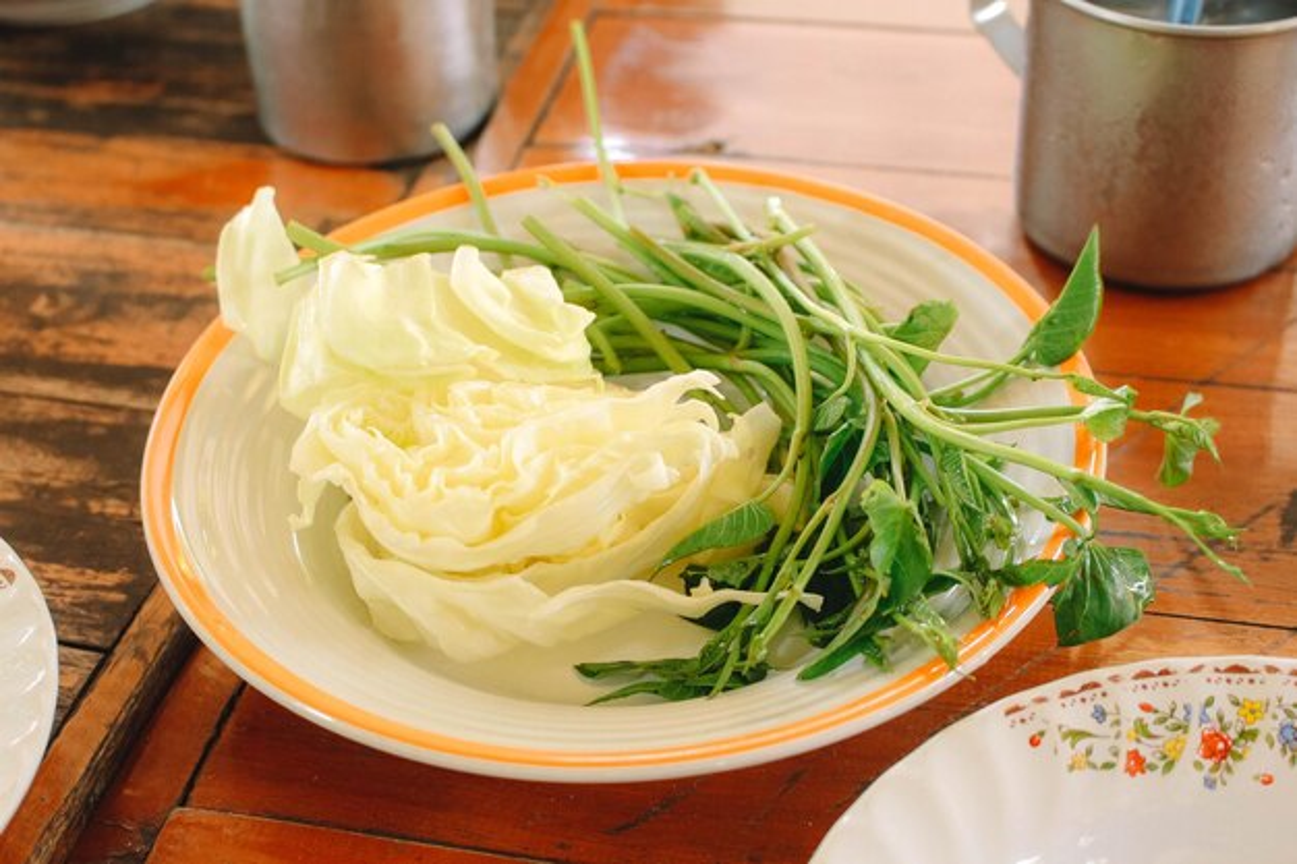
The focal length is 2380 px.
**Nearer to camera: the white plate with orange rim at <541, 693>, or the green stem at <595, 119>?**
white plate with orange rim

**Let me know the depth of the point at <280, 622>. Measure in mm.**
567

**Where along the depth axis is the point at <1182, 249>, counting from the camera? Measure in mm.**
715

**Say the depth of the point at <11, 415>. Measure in mm.**
695

**what is distance of the point at <1188, 177> to the camera
Measure in mm.**
698

